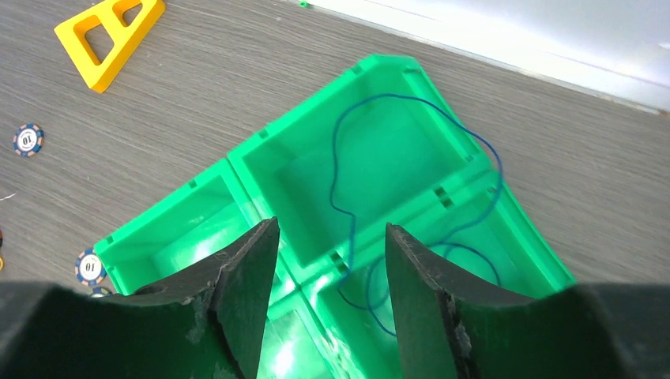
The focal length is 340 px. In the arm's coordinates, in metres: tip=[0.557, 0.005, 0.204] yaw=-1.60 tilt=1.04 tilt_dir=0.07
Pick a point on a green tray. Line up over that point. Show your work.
Green tray: at (238, 154)
Spot straight below the gripper: (354, 235)
Offset right in the image ≈ -0.093 m
Offset up in the image ≈ 0.063 m
Image right, in the arm's axes = (cos(yaw), sin(yaw)) = (cos(-1.60), sin(-1.60)) = (-0.029, -1.000)
Image up, in the arm's axes = (-sin(yaw), cos(yaw)) = (1.000, -0.029)
Move = offset right × image right + offset up × image up = -0.093 × (-0.029, -1.000) + 0.063 × (1.000, -0.029) = (0.066, 0.091) m
New position = tip + move = (0.557, 0.005) + (0.066, 0.091) = (0.623, 0.096) m
Distance to move = √(0.066² + 0.091²) = 0.112 m
Already lined up (within 0.02 m)? 0.112 ≥ 0.02, so no
